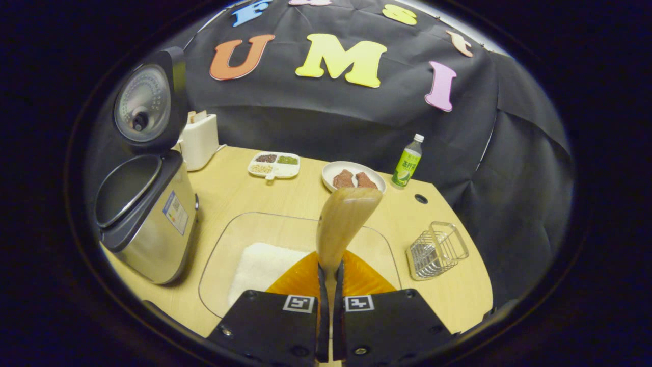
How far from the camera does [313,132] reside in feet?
2.14

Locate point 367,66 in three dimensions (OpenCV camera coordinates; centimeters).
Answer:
(16.7, -57.5, 48.9)

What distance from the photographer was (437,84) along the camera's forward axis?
484 millimetres

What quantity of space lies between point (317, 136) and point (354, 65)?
40.4 cm

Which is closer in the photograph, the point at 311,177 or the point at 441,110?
the point at 311,177

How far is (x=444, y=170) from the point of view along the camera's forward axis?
738 mm

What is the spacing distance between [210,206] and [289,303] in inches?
14.17

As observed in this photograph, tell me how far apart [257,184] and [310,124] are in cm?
37.8

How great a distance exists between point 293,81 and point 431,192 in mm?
755

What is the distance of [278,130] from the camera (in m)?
0.64

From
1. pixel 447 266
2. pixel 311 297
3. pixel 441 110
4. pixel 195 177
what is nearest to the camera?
pixel 311 297

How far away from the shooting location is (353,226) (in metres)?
0.09

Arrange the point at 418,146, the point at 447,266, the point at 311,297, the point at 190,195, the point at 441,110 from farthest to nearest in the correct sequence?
the point at 441,110 → the point at 418,146 → the point at 190,195 → the point at 447,266 → the point at 311,297

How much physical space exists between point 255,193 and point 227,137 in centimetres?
47.2

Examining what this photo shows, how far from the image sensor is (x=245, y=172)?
45.6cm

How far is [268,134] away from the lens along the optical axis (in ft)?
2.12

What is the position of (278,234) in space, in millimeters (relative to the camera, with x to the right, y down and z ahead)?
(-95, 105, 296)

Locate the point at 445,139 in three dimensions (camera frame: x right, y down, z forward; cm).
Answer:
(60.6, -27.2, 64.3)

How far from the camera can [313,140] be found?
673mm

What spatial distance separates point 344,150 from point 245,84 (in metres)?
0.56

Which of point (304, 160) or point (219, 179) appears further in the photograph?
point (304, 160)

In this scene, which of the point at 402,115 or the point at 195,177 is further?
the point at 402,115

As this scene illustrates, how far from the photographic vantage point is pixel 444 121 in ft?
1.94
